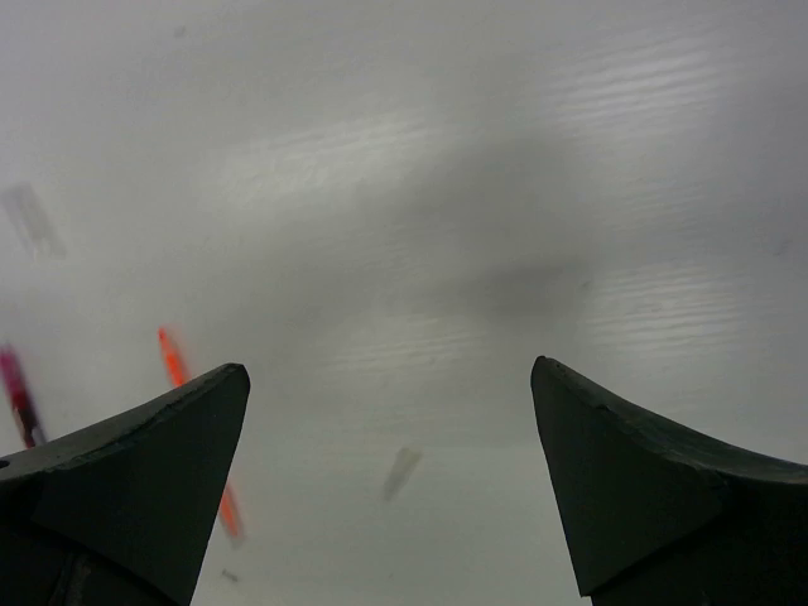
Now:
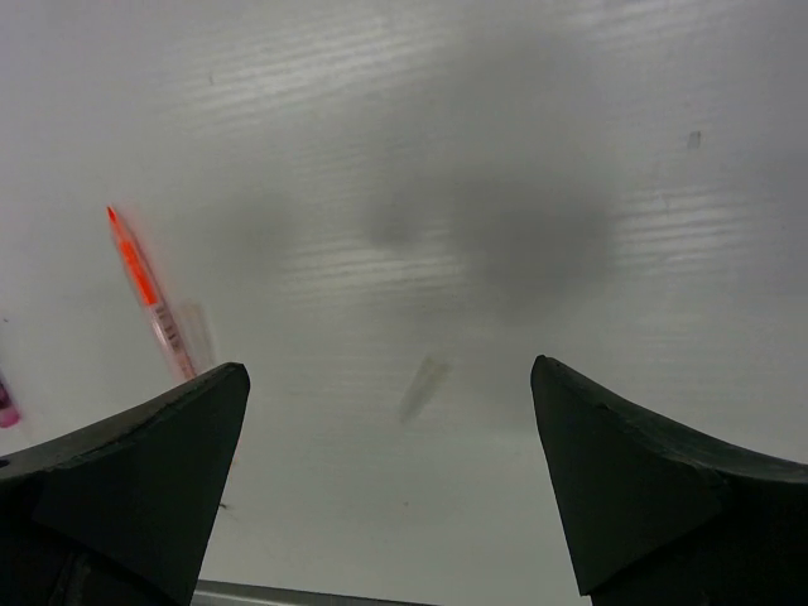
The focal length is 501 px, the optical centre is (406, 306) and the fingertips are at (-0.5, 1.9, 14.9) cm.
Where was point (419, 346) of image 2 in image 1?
[398, 437]
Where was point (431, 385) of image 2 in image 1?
[408, 469]
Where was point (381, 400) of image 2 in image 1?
[367, 482]
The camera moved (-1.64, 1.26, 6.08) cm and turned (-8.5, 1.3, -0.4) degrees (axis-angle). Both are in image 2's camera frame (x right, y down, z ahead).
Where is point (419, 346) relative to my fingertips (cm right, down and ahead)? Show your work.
Match in image 1: (398, 437)
Lens distortion: small
Without the rotation = (398, 437) rotated by (8.5, -1.3, 0.4) degrees = (386, 360)
Shift in x = 386 - 419 = -33 px
Pixels from centre = 386 - 406 = -20 px
Depth = (focal length * move right - pixels from centre * move ahead) / shift = (501 * (-1.64) - (-20) * 6.08) / (-33) = (-821.64 - (-121.6)) / (-33) = -700.04 / (-33) = 21.2 cm
Right of the camera = (x - centre x) * depth / focal length = (419 - 406) * 21.2 / 501 = 0.6 cm
Down from the camera = (y - centre y) * depth / focal length = (346 - 306) * 21.2 / 501 = 1.7 cm
Offset = (right, down, depth) - fingertips = (0.6, 1.7, 21.2) - (-0.5, 1.9, 14.9) = (1.1, -0.2, 6.3) cm
Is that point where the fingertips would close? no
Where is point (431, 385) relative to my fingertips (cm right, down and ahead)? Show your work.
Match in image 1: (408, 469)
Lens distortion: small
Without the rotation = (408, 469) rotated by (8.5, -1.3, 0.4) degrees = (396, 390)
Shift in x = 396 - 431 = -35 px
Pixels from centre = 396 - 406 = -10 px
Depth = (focal length * move right - pixels from centre * move ahead) / shift = (501 * (-1.64) - (-10) * 6.08) / (-35) = (-821.64 - (-60.8)) / (-35) = -760.84 / (-35) = 21.7 cm
Right of the camera = (x - centre x) * depth / focal length = (431 - 406) * 21.7 / 501 = 1.1 cm
Down from the camera = (y - centre y) * depth / focal length = (385 - 306) * 21.7 / 501 = 3.4 cm
Offset = (right, down, depth) - fingertips = (1.1, 3.4, 21.7) - (-0.5, 1.9, 14.9) = (1.6, 1.5, 6.8) cm
Is that point where the fingertips would close? no
